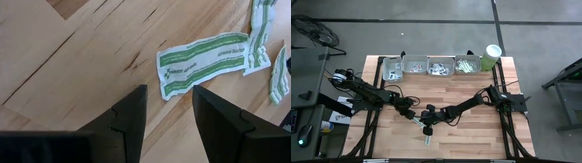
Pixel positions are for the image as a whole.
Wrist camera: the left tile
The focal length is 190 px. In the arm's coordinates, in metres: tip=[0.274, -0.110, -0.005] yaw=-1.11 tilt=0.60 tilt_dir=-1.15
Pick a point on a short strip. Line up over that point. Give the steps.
Short strip: pixel (278, 76)
Going straight down, the gripper lands at: (165, 91)
Error right in the image ~ 0.148 m
Error up in the image ~ -0.029 m (measured parallel to the ground, though from here the point appears above the landing spot)
Image right, in the arm's axes = (cos(yaw), sin(yaw)) = (cos(-1.11), sin(-1.11)) = (0.445, -0.896)
Image up, in the arm's axes = (-sin(yaw), cos(yaw)) = (0.896, 0.445)
Move = error right * image right + error up * image up = 0.148 * (0.445, -0.896) + (-0.029) * (0.896, 0.445) = (0.040, -0.146) m
New position = tip + move = (0.274, -0.110) + (0.040, -0.146) = (0.314, -0.256) m
Length of the move = sqrt(0.040**2 + (-0.146)**2) = 0.151 m
Lined up before moving (within 0.02 m)? 0.151 >= 0.02, so no
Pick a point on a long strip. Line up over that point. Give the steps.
Long strip: pixel (262, 11)
Going straight down, the gripper lands at: (165, 91)
Error right in the image ~ 0.086 m
Error up in the image ~ 0.042 m
Image right, in the arm's axes = (cos(yaw), sin(yaw)) = (cos(-1.11), sin(-1.11)) = (0.445, -0.896)
Image up, in the arm's axes = (-sin(yaw), cos(yaw)) = (0.896, 0.445)
Move = error right * image right + error up * image up = 0.086 * (0.445, -0.896) + 0.042 * (0.896, 0.445) = (0.076, -0.058) m
New position = tip + move = (0.274, -0.110) + (0.076, -0.058) = (0.350, -0.168) m
Length of the move = sqrt(0.076**2 + (-0.058)**2) = 0.096 m
Lined up before moving (within 0.02 m)? 0.096 >= 0.02, so no
